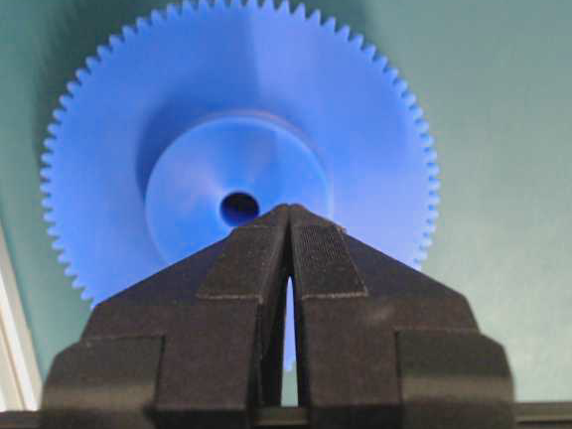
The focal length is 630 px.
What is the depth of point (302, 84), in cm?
18.7
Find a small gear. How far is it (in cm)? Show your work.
Pixel: (239, 169)
Opposite edges: (44, 162), (422, 117)
Apparent size = sqrt((422 - 44)**2 + (162 - 117)**2) = 381 px
Actual size ~ 11.6 cm
Depth = focal length * actual size / apparent size = 630 * 11.6 / 381 = 19.2 cm
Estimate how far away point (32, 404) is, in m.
0.23
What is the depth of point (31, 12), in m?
0.20
